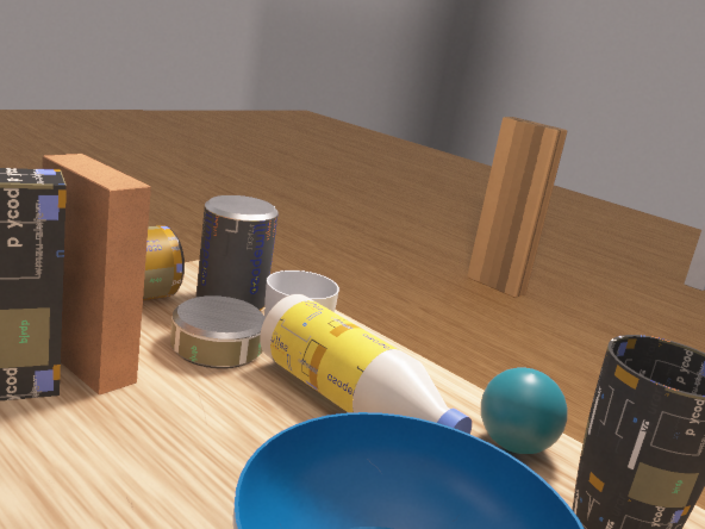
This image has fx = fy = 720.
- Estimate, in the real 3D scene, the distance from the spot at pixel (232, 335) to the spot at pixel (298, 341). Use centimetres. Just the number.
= 6.1
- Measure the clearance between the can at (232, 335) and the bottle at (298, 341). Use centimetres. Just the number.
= 0.4
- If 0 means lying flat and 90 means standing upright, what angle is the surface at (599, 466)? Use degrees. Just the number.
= 86
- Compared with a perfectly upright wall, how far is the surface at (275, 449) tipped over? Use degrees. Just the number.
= 4
